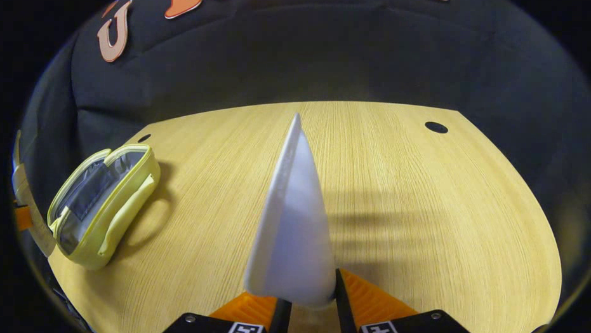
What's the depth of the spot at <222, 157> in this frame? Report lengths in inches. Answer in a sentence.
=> From the lens, the spot at <222, 157> is about 15.6 inches away.
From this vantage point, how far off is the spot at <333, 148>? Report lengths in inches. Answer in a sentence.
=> The spot at <333, 148> appears at a camera distance of 14.1 inches.
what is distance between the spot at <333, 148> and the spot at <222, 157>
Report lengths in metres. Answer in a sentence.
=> Taking depth into account, the spot at <333, 148> and the spot at <222, 157> are 0.219 metres apart.
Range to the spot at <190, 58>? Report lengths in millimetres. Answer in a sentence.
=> The distance from the camera to the spot at <190, 58> is 459 millimetres.
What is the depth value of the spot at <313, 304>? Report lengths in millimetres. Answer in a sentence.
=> The spot at <313, 304> sits 104 millimetres from the camera.
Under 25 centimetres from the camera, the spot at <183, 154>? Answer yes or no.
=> No
